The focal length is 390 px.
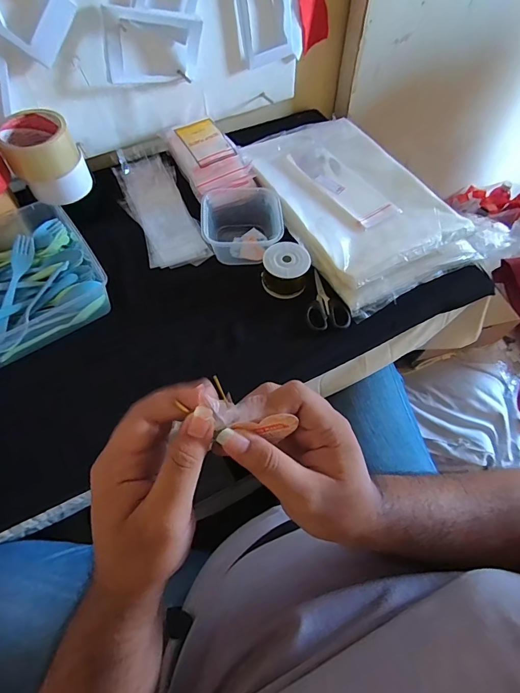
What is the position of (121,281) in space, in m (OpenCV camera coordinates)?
(-0.207, -0.098, 0.582)

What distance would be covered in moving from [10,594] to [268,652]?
1.057 feet

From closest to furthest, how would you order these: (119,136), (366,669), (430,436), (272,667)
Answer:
1. (366,669)
2. (272,667)
3. (119,136)
4. (430,436)

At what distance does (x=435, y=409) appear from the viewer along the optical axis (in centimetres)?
100.2

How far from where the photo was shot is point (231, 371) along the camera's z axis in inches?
20.36

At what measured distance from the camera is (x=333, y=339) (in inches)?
21.28

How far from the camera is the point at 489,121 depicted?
124.3 centimetres

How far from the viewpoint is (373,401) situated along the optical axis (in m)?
0.580

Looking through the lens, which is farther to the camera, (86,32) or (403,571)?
(86,32)

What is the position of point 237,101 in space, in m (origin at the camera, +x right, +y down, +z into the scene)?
(-0.042, -0.460, 0.731)

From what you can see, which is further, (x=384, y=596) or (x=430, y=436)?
(x=430, y=436)

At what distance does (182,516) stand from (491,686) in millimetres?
175

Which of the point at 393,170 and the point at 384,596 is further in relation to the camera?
the point at 393,170

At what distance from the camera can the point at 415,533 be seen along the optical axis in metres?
0.271

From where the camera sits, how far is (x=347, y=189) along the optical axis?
65.4cm

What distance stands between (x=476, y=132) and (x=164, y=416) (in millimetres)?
1481

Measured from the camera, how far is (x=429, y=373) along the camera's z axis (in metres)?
1.022

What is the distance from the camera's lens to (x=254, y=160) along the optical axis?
0.662 meters

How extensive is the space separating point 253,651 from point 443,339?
0.620 m

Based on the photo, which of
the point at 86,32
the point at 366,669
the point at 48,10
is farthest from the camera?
the point at 86,32

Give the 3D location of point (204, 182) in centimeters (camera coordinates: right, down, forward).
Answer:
(-9.2, -27.3, 64.6)

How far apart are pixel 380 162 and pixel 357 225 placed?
0.531ft

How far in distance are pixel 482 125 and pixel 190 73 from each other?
1.060 metres
